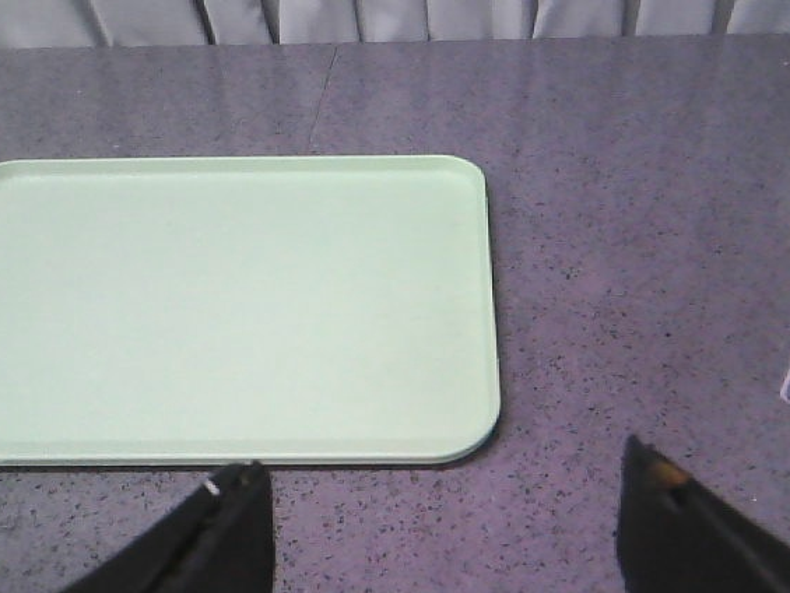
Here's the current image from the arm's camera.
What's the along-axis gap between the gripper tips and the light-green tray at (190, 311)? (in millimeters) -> 279 mm.
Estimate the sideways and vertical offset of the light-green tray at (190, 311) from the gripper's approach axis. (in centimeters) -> 14.3 cm left, 6.6 cm down.
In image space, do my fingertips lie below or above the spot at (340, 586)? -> Above.
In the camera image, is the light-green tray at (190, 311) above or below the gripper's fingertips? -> Above.
